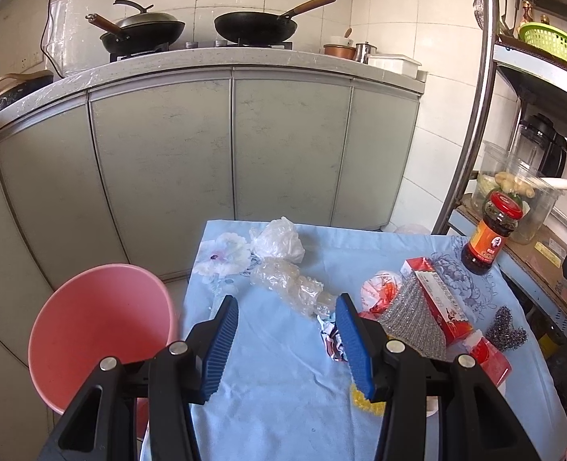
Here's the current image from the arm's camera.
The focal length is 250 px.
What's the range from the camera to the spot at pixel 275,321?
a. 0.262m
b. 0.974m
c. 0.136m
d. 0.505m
a. 0.262m
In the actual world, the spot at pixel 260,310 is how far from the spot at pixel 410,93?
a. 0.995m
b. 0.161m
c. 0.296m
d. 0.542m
a. 0.995m
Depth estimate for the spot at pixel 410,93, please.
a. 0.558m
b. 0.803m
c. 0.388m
b. 0.803m
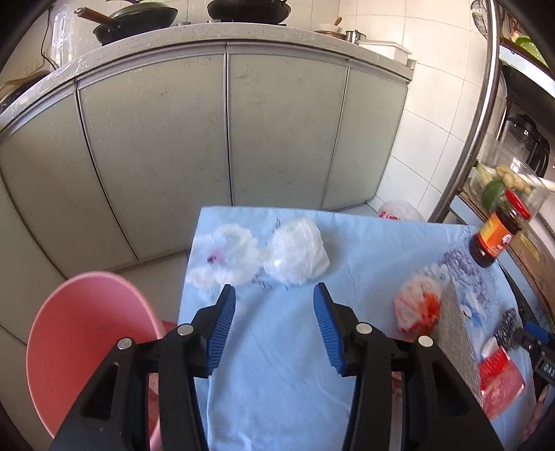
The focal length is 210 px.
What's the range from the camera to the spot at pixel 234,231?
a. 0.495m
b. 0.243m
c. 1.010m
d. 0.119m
b. 0.243m
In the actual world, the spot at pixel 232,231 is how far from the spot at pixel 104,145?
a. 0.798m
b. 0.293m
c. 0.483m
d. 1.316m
c. 0.483m
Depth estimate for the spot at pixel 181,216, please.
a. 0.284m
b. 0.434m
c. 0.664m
c. 0.664m
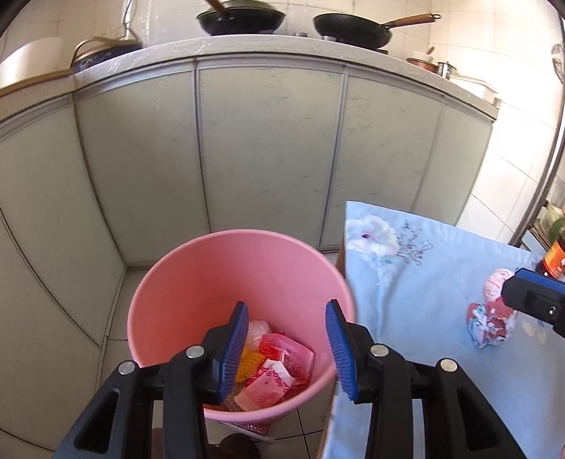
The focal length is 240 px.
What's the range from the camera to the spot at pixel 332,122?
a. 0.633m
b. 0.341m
a. 0.633m
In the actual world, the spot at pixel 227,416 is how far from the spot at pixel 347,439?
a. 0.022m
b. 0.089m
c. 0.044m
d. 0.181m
b. 0.089m
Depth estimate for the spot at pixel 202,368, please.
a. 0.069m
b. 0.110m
a. 0.069m
